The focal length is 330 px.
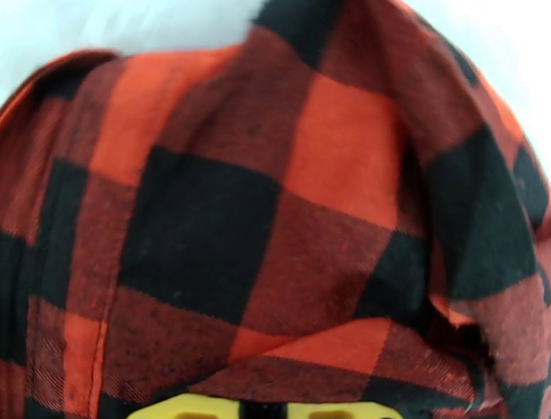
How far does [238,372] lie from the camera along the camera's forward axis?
0.227ft

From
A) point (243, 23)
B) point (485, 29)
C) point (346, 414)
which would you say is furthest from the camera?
point (485, 29)

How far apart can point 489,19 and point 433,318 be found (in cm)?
18.5

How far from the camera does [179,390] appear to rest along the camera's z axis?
0.228 ft

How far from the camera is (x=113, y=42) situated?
83mm

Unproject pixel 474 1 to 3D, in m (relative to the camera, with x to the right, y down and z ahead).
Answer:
(0.126, -0.131, 0.136)

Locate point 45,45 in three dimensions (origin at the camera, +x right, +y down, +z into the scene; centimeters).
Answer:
(-7.7, -5.7, 7.6)

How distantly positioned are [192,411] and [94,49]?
0.106 meters

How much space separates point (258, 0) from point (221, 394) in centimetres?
12.3

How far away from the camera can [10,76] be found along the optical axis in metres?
0.072

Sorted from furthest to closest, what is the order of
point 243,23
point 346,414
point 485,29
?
point 485,29 > point 243,23 > point 346,414

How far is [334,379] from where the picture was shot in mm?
70

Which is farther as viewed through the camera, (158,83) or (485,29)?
(485,29)

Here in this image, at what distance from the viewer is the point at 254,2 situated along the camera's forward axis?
9.7 cm

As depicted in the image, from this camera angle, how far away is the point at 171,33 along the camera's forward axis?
8.9cm

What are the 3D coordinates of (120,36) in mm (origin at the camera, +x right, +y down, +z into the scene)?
(-49, -56, 84)

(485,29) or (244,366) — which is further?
(485,29)

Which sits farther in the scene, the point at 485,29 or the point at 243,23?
the point at 485,29

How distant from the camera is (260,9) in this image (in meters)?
0.094

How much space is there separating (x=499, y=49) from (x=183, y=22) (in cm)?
17.7

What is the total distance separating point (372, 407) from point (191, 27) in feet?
0.395

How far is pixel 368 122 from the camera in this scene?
3.66 inches

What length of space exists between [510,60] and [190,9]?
0.184m
